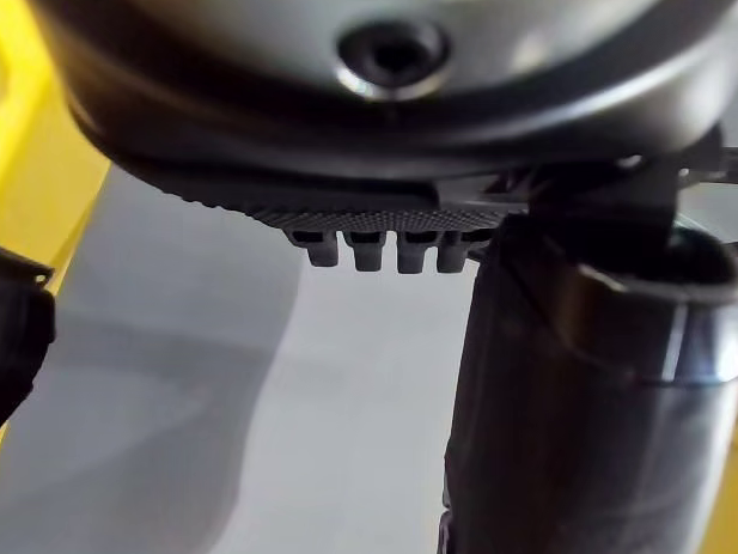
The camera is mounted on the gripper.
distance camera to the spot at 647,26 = 3.9cm.
